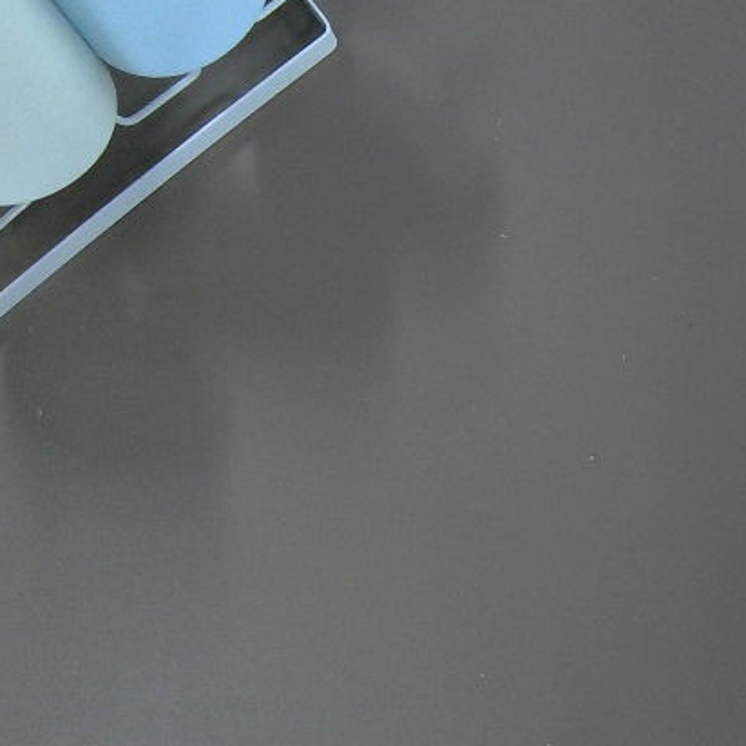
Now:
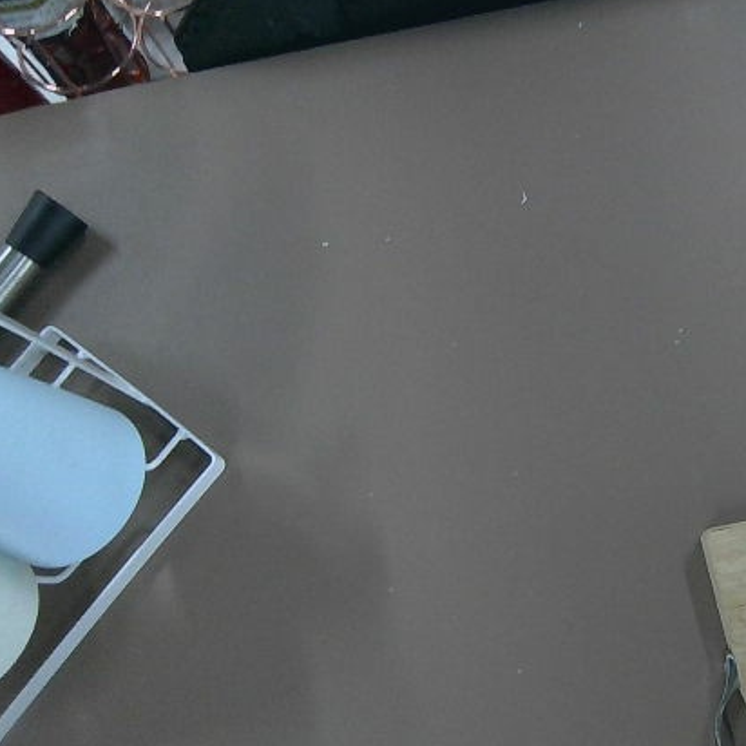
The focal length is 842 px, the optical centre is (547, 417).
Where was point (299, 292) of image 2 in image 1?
out of view
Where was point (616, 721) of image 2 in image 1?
[715, 434]
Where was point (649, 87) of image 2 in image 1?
out of view
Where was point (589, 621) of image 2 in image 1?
[712, 324]
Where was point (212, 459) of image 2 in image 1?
[325, 30]
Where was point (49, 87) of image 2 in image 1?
out of view
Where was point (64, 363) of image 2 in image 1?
out of view
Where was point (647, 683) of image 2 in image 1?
out of view
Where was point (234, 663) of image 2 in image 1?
[312, 270]
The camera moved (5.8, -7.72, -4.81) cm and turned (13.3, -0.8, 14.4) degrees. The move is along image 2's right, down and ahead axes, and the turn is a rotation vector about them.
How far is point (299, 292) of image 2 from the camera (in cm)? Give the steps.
In image 1: out of view, so can't triangulate
Depth: about 49.0 cm
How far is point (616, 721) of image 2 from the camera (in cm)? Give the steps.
In image 1: (715, 434)
Lens distortion: small
Corrected for the turn = (715, 434) rotated by (-13.3, 0.8, -14.4) degrees = (756, 586)
Disparity in x = 756 - 616 = 140 px
Pixels from centre = 756 - 547 = 209 px
Depth = (focal length * move right - pixels from centre * move ahead) / disparity = (842 * 5.8 - 209 * (-4.81)) / 140 = (4883.6 - (-1005.29)) / 140 = 5888.89 / 140 = 42.1 cm
